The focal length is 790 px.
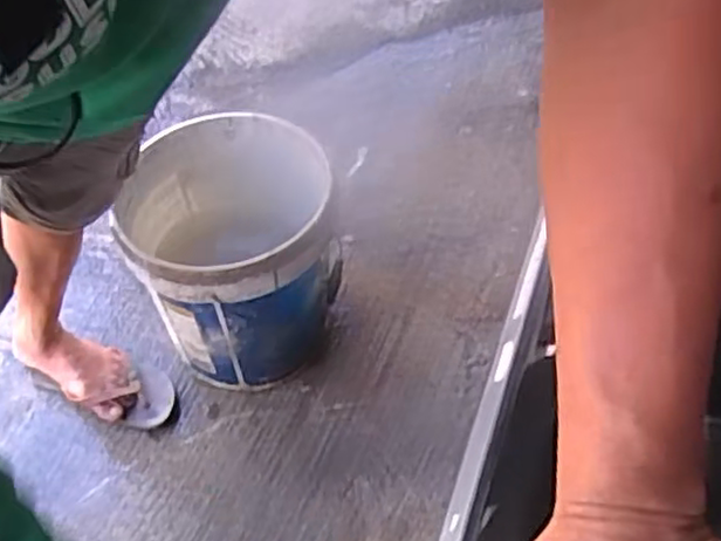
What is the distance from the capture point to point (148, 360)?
129.2 centimetres

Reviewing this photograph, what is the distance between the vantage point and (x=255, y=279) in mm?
994

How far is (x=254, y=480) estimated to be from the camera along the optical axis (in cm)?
114.8

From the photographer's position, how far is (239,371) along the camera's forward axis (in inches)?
46.56

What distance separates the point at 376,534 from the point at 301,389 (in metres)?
0.253

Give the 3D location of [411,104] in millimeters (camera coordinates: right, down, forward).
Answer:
(108, -373, 1802)

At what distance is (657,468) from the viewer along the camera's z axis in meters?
0.356

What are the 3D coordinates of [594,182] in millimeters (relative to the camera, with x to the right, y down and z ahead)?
(95, -37, 350)

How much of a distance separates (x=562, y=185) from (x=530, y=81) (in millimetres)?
1440

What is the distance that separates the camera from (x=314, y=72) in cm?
181.5

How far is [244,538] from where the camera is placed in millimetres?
1094

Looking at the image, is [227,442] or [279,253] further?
[227,442]

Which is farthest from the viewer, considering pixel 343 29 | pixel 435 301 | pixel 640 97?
pixel 343 29

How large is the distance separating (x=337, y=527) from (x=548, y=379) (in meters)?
0.701

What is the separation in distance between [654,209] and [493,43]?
160.2cm

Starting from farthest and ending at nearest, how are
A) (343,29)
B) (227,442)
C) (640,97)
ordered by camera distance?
1. (343,29)
2. (227,442)
3. (640,97)

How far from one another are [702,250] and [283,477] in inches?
35.46

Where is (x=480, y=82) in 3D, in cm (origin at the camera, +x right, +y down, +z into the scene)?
(25.8, -41.8, 180.3)

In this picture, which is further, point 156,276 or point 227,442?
point 227,442

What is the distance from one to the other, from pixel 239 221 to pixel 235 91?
0.616m

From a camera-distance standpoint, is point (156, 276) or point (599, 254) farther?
point (156, 276)

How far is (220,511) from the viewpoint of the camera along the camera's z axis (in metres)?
1.117

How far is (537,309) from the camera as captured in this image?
58.9 cm
